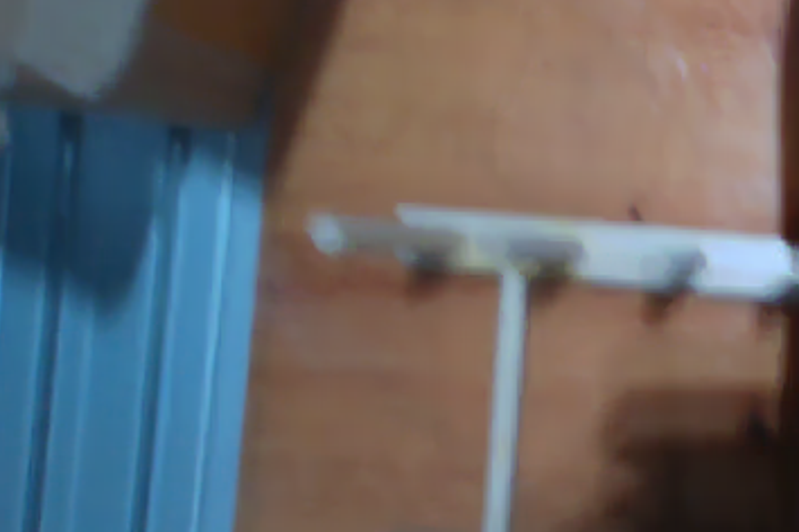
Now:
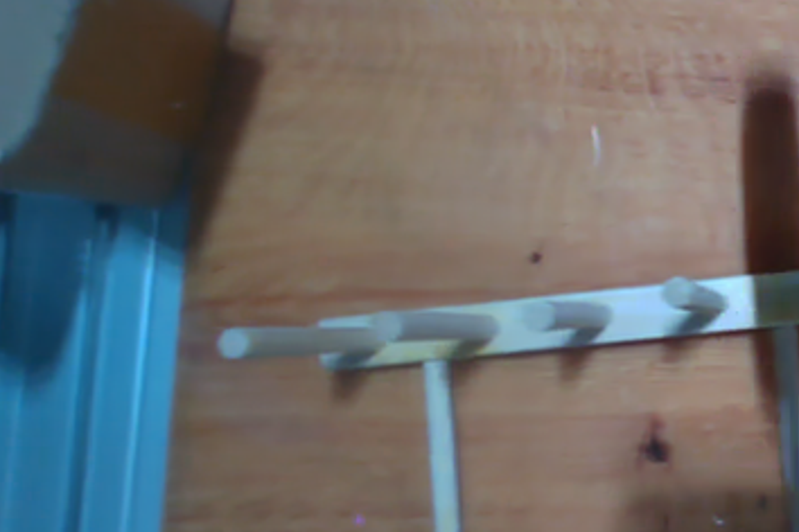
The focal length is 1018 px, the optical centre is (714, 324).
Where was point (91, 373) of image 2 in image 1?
[162, 300]
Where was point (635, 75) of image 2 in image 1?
[748, 15]
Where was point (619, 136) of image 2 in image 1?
[729, 84]
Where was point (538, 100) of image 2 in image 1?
[644, 39]
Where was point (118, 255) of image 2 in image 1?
[192, 181]
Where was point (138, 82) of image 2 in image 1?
out of view
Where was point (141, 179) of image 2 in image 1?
[220, 102]
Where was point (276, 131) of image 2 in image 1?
[362, 56]
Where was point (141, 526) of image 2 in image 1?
[210, 462]
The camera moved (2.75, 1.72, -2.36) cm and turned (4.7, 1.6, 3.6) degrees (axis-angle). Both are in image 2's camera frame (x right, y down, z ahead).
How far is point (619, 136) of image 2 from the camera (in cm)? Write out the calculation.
Match in image 1: (729, 84)
Lens distortion: small
Corrected for the turn = (729, 84) rotated by (-4.7, -1.6, -3.6) degrees = (688, 171)
Shift in x = 688 − 619 = 69 px
Pixels from centre = 688 − 714 = -26 px
Depth = (focal length × move right − pixels from centre × move ahead) / shift = (1018 × 2.75 − (-26) × (-2.36)) / 69 = (2799.5 − 61.36) / 69 = 2738.14 / 69 = 39.7 cm
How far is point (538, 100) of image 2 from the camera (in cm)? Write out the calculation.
Match in image 1: (644, 39)
Lens distortion: small
Corrected for the turn = (644, 39) rotated by (-4.7, -1.6, -3.6) degrees = (602, 132)
Shift in x = 602 − 538 = 64 px
Pixels from centre = 602 − 714 = -112 px
Depth = (focal length × move right − pixels from centre × move ahead) / shift = (1018 × 2.75 − (-112) × (-2.36)) / 64 = (2799.5 − 264.32) / 64 = 2535.18 / 64 = 39.6 cm
